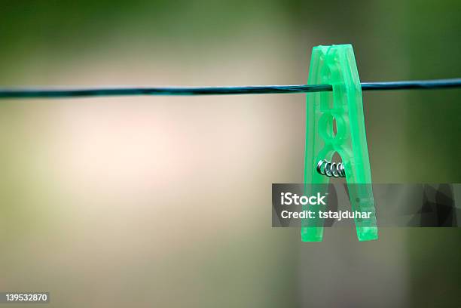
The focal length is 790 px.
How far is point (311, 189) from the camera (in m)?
0.308
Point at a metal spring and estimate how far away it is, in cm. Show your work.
Location: (331, 168)
Endpoints: (317, 165), (345, 172)
Size in pixels = sqrt((345 - 317)^2 + (172 - 165)^2) = 29 px
Real size: about 1.1 cm
Distance from the camera = focal length * real size / size in pixels = 790 * 1.1 / 29 = 30.0 cm
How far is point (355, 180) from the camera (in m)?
0.287
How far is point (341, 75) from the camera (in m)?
0.288
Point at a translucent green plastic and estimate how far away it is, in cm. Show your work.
Location: (343, 138)
Endpoints: (330, 46), (358, 239)
Size in pixels = sqrt((358 - 330)^2 + (239 - 46)^2) = 195 px
Real size: about 7.2 cm
Distance from the camera = focal length * real size / size in pixels = 790 * 7.2 / 195 = 29.2 cm
